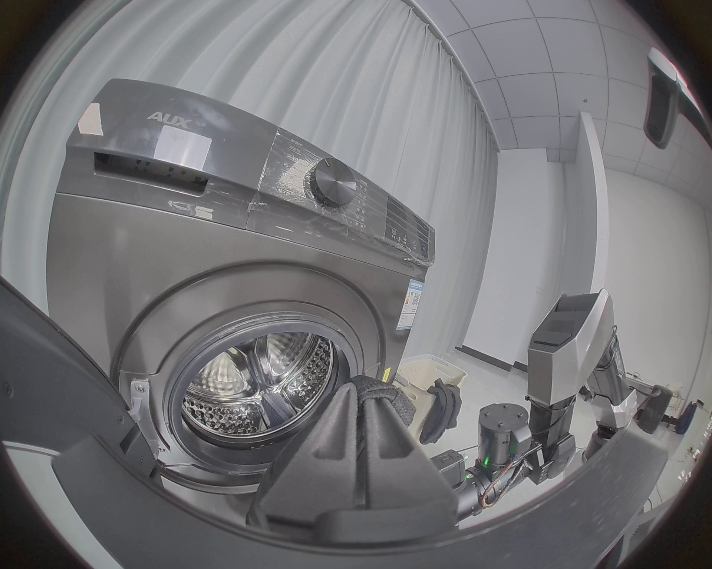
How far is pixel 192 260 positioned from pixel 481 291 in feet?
8.869

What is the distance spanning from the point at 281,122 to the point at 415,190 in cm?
75.8

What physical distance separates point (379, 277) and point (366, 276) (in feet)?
0.097

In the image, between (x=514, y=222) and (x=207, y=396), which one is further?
(x=514, y=222)

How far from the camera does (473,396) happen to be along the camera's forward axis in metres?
1.203

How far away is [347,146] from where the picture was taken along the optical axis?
0.717 meters

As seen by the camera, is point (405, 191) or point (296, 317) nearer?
point (296, 317)

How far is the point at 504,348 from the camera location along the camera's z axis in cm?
189.8

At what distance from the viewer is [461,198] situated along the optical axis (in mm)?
1397

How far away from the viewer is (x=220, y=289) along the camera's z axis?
176mm

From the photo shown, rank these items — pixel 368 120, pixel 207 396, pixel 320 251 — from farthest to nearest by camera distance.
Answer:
1. pixel 368 120
2. pixel 207 396
3. pixel 320 251

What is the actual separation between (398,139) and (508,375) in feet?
8.262

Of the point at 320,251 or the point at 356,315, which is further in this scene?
the point at 356,315

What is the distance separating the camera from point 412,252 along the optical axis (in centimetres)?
34.9

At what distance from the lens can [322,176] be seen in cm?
19.7

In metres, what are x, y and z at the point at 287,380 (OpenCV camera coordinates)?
(-0.232, 0.330, 0.592)

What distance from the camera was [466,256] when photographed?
1.685 metres

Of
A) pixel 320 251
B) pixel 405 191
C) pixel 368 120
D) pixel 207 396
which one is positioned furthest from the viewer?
pixel 405 191

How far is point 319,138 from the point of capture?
0.613 meters

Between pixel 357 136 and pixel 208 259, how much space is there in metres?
0.852

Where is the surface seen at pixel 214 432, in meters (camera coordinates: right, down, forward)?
(-0.267, 0.282, 0.253)

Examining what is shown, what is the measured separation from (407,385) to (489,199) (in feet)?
7.792

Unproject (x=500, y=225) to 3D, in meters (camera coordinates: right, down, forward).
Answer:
(1.873, -0.764, 2.070)
